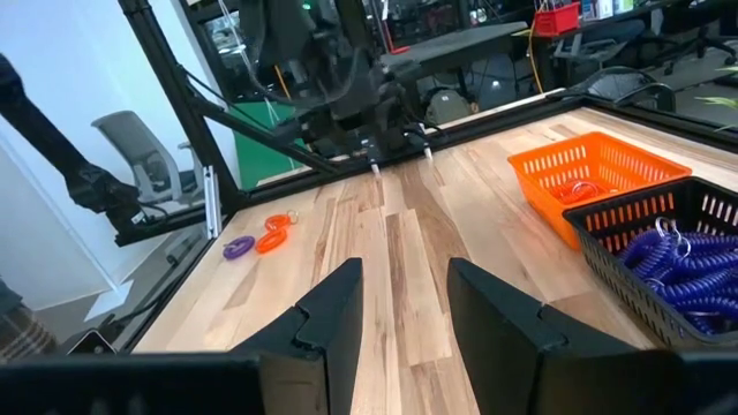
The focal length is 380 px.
the black basket at <690, 201> side relative to gripper (left/right) = right
the black basket at <690, 201> forward distance from tips along the gripper's pointing direction (cm) = 19
side offset from the fingertips to the orange basket at <593, 161> (cm) = right by 25
